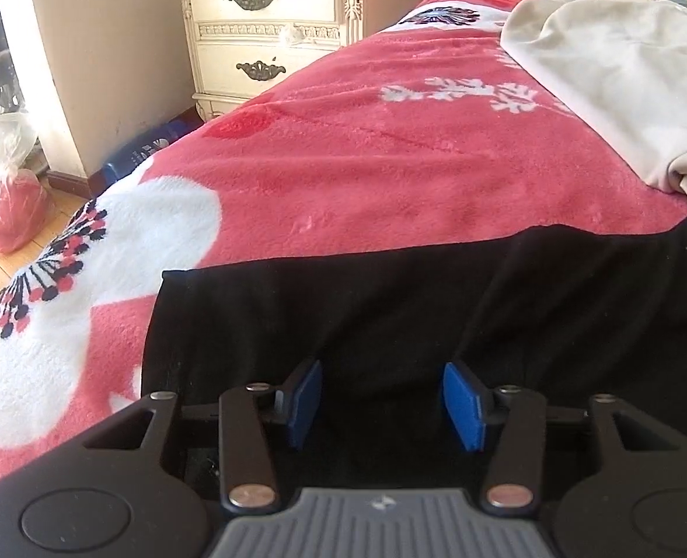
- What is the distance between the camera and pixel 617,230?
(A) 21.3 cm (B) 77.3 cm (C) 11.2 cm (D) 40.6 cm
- (A)
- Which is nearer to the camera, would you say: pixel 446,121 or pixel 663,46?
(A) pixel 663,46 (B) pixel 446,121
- (B)
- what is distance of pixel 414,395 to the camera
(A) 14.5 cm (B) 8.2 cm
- (A)
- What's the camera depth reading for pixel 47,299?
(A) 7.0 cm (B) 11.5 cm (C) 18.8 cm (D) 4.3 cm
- (C)
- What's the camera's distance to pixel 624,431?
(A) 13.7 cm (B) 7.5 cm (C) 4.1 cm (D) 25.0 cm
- (B)
